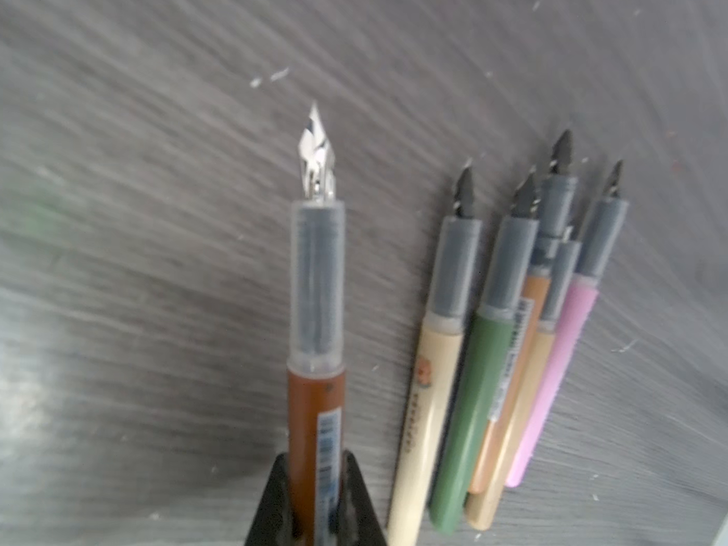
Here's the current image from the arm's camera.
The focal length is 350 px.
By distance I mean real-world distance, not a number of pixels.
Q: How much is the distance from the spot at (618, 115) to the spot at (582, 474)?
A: 0.165 m
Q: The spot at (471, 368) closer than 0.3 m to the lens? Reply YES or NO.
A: YES
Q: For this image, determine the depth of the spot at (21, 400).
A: 0.062 m
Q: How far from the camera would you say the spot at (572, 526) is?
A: 0.212 m
